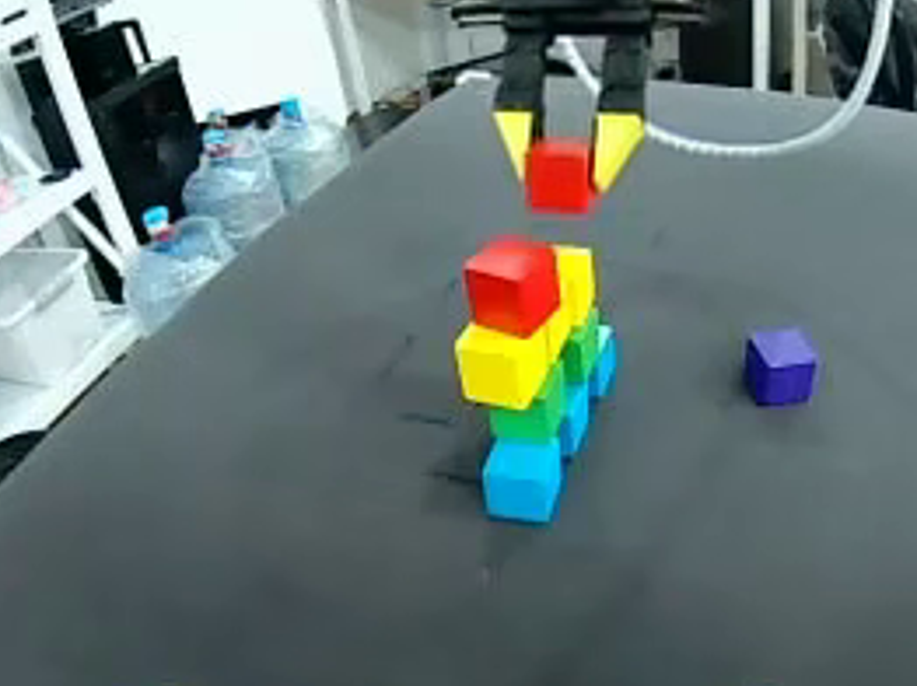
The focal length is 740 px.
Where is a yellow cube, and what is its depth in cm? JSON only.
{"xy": [502, 369], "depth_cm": 31.4}
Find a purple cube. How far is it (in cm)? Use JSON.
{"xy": [782, 362], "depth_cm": 36.8}
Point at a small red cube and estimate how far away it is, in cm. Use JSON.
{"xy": [554, 159], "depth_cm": 33.2}
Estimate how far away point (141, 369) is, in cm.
51.4
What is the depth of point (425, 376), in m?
0.455
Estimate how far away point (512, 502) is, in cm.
35.0
